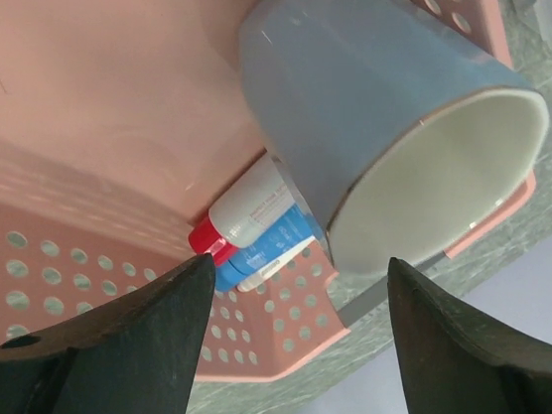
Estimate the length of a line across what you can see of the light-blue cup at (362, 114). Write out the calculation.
Actual size ≈ 6.9 cm
Edges: (282, 161), (478, 47)
Apparent size = √((478 − 282)² + (161 − 47)²) = 227 px
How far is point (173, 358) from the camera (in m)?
0.11
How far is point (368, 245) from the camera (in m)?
0.16
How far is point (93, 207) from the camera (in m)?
0.22
